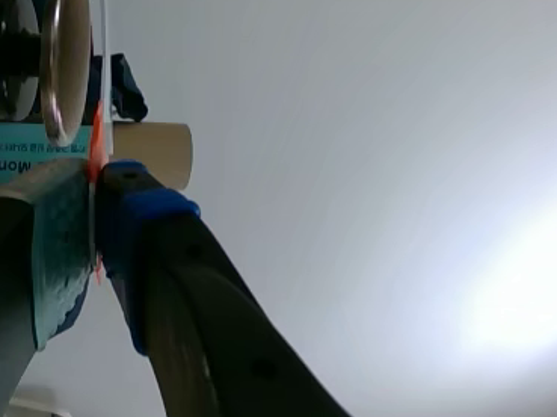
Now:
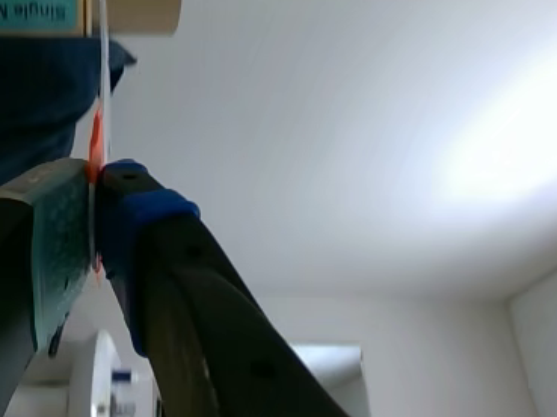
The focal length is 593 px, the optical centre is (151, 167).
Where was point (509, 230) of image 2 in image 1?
[538, 383]
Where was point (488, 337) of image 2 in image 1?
out of view
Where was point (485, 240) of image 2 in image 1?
[514, 394]
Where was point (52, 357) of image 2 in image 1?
out of view
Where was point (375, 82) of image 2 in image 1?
[383, 229]
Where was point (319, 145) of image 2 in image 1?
[331, 292]
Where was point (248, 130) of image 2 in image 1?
[259, 276]
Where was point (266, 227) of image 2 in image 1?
hidden
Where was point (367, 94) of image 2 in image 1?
[376, 241]
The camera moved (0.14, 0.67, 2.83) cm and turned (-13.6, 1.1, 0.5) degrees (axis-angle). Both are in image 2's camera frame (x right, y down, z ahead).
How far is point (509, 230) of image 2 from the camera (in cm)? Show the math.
In image 1: (538, 383)
Lens distortion: too large to triangulate
Depth by eye: about 193.7 cm
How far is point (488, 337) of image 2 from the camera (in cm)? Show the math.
In image 1: out of view, so can't triangulate
Depth by eye: about 248.3 cm
